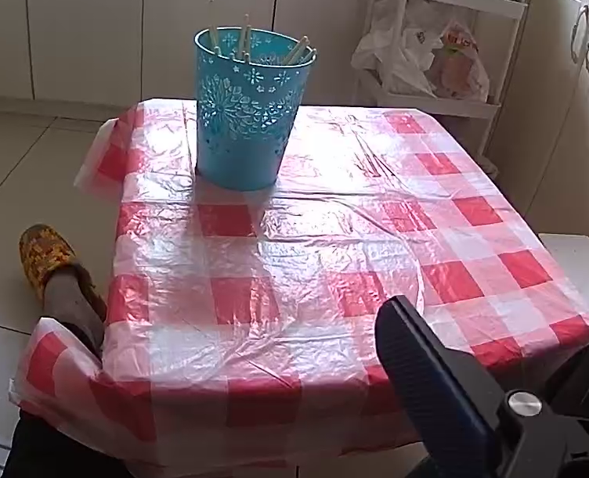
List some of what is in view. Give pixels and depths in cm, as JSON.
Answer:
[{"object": "turquoise bucket", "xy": [253, 111], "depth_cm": 48.9}, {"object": "small table", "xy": [339, 283], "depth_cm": 46.6}, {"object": "red-and-white checked plastic cloth", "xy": [308, 252], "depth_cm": 49.7}]

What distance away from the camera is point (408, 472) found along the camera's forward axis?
77.2cm

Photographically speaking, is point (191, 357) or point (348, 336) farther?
point (348, 336)

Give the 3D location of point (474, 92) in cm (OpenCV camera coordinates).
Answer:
(49.8, -36.5, 119.5)

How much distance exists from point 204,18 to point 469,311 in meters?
1.122

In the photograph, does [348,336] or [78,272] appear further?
[78,272]

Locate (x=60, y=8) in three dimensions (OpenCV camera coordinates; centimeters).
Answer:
(-66.9, -67.4, 117.7)

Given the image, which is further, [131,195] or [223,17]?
[223,17]

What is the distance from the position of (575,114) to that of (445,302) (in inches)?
34.54

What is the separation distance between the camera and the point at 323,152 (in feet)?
2.179

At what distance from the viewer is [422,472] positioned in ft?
2.532

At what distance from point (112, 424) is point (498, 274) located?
420mm

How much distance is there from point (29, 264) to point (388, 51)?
0.930 m

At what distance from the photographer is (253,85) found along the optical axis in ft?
1.537

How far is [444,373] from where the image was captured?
9.4 centimetres

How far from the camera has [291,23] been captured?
4.131 ft

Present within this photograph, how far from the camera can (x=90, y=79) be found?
1338mm

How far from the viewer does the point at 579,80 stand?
3.320ft
